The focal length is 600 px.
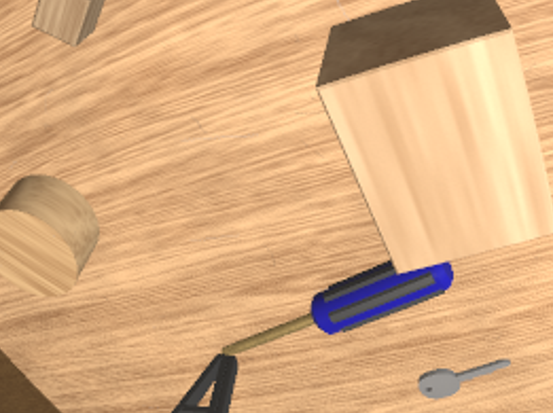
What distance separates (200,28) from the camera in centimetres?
21.6

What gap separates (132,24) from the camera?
219 mm

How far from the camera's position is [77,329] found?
0.331 metres

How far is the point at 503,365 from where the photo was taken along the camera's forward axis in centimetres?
29.4

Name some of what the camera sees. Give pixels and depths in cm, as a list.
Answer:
- block (437, 126): 16.4 cm
- screwdriver (361, 301): 25.6 cm
- key (452, 380): 30.5 cm
- cylinder (41, 236): 25.2 cm

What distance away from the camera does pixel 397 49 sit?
163 millimetres

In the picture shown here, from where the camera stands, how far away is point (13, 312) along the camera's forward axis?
13.10 inches

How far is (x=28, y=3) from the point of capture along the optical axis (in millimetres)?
219
